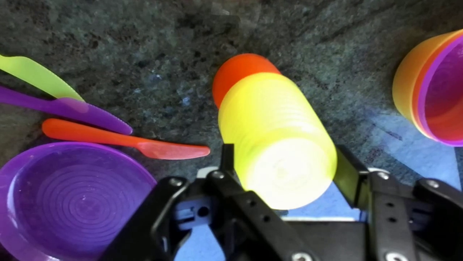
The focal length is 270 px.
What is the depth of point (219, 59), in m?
0.275
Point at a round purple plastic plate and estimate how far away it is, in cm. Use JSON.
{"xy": [87, 203], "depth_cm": 30.9}
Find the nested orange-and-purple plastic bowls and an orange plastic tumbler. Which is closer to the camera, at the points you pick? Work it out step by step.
Nested orange-and-purple plastic bowls: pixel (404, 83), depth ≈ 28.0 cm
Orange plastic tumbler: pixel (233, 70), depth ≈ 24.5 cm
Depths: 24.5 < 28.0
Answer: orange plastic tumbler
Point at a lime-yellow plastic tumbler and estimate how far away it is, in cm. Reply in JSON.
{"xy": [271, 115], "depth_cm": 15.4}
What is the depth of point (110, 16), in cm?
24.9
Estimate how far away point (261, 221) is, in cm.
8.5
